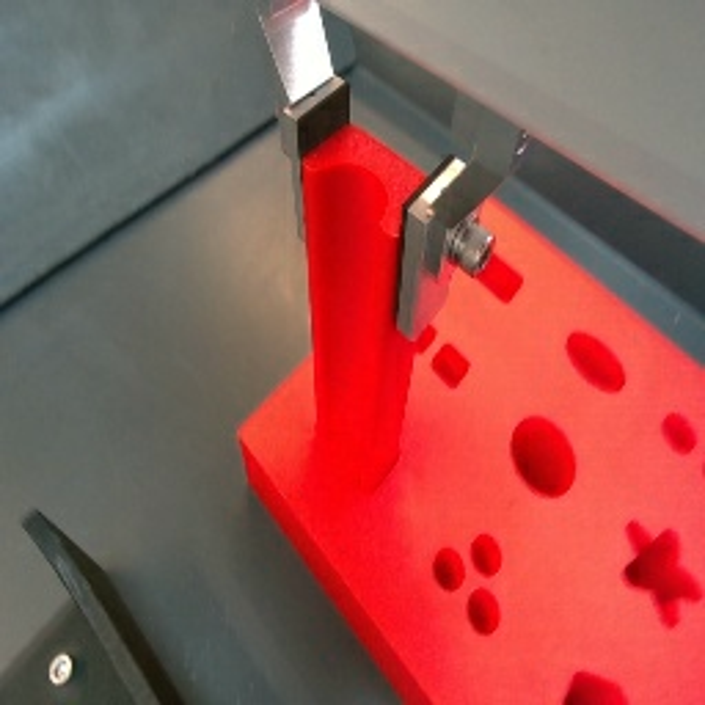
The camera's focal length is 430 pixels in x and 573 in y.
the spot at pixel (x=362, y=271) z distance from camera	13 cm
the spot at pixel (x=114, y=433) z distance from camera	27 cm
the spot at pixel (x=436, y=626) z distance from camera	19 cm
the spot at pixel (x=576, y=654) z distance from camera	19 cm
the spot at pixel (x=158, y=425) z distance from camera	27 cm
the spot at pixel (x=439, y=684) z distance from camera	18 cm
